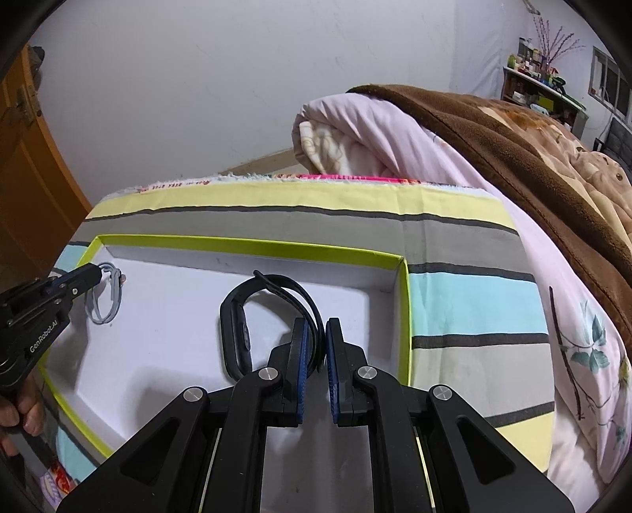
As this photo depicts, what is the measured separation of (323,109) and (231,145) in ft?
2.581

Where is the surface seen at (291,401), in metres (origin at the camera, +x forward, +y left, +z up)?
(0.066, 0.007, -0.042)

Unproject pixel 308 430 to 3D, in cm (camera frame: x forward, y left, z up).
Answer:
(10.4, 0.3, -8.5)

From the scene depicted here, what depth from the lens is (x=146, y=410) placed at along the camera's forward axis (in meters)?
0.108

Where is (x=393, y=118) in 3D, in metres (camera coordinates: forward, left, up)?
(0.328, -0.129, 0.239)

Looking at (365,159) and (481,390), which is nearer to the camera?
(481,390)

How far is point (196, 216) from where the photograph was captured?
0.215 meters

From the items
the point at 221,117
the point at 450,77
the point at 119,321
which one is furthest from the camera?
the point at 450,77

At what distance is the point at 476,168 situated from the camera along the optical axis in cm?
29.8

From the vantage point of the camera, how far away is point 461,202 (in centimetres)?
19.0

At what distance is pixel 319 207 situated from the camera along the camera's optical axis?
0.664 feet

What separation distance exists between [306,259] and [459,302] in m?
0.103

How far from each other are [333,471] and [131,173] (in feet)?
4.397

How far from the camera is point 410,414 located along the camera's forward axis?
0.198ft

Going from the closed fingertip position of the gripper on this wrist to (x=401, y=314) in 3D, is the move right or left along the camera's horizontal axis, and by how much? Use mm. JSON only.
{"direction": "right", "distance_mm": 42}

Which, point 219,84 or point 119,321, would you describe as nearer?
point 119,321

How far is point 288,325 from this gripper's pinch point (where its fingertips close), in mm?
20

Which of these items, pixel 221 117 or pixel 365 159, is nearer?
pixel 365 159

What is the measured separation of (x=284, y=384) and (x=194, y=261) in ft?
0.432

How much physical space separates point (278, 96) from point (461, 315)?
1.159m

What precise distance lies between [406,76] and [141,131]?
1.396 m

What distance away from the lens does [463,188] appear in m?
0.201

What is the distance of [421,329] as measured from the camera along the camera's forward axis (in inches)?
5.17

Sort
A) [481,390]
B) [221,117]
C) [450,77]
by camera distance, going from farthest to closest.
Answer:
1. [450,77]
2. [221,117]
3. [481,390]

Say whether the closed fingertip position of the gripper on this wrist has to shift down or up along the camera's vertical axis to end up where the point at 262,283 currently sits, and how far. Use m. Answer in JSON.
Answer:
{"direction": "up", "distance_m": 0.026}

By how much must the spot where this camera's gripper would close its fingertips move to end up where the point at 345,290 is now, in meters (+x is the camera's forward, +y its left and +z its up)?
(0.022, -0.018, 0.021)

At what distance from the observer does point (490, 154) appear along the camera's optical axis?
0.297 m
